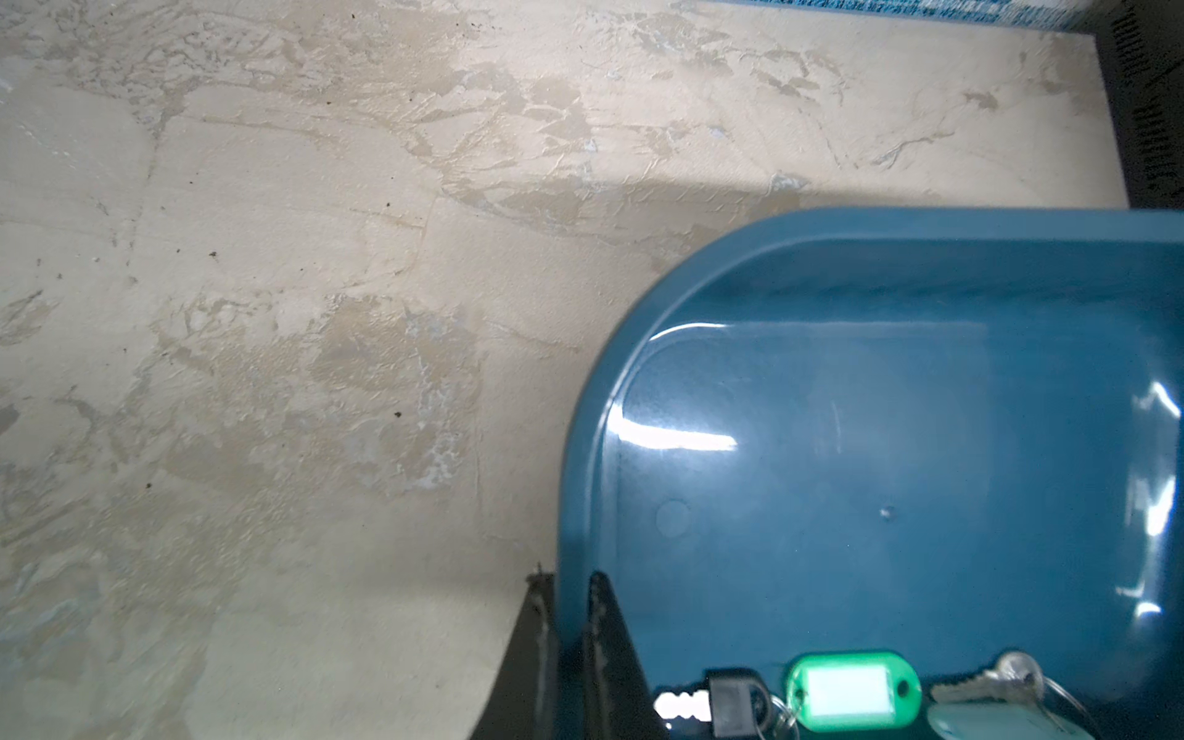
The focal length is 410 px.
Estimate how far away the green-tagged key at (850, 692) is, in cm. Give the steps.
Physical size ≈ 4.5 cm
Edges: (785, 695), (921, 689)
Size in the image = √((921 - 785)² + (695 - 689)²) = 136 px
Distance = focal length · physical size / size in the image = 410 · 4.5 / 136 = 13.6 cm
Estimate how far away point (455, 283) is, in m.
0.193
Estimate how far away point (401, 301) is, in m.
0.188
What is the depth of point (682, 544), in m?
0.136
